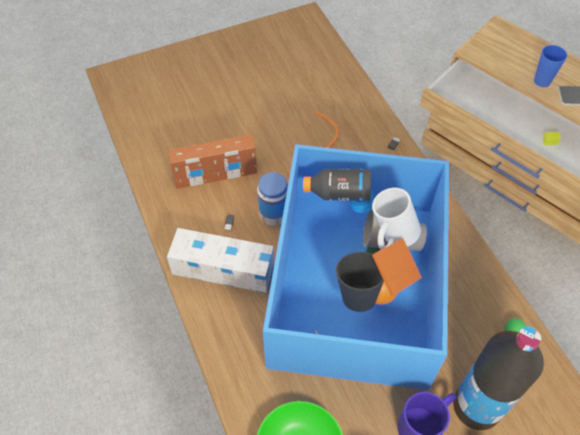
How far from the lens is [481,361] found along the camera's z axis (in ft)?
3.367

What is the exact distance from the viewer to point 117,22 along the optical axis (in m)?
2.733

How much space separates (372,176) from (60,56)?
1.754 m

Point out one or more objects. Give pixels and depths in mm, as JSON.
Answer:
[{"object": "jar", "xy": [272, 198], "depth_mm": 1320}, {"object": "tile", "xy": [396, 267], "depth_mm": 1175}]

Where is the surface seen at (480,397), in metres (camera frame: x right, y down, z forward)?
(0.306, 0.289, 1.068)

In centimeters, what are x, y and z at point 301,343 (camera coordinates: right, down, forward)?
(1.9, 21.0, 111.2)

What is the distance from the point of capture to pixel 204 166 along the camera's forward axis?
1.418 metres

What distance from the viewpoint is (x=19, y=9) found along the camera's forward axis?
277.6cm

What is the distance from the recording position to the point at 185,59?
66.24 inches

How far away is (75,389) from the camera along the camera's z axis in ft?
6.184

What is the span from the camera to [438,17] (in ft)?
9.033

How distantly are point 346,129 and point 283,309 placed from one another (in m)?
0.487

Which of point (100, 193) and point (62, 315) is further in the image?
point (100, 193)

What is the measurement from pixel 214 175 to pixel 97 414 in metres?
0.835

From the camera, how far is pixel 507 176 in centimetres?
203.3

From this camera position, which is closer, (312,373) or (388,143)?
(312,373)

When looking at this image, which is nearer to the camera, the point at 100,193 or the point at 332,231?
the point at 332,231

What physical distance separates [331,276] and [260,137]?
0.397 meters
